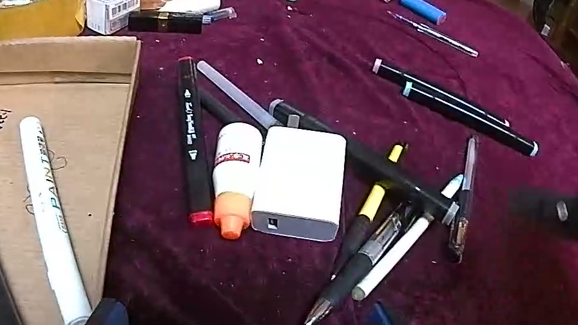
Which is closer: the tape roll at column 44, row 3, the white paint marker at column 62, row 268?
the white paint marker
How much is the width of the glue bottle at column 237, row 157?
0.9 inches
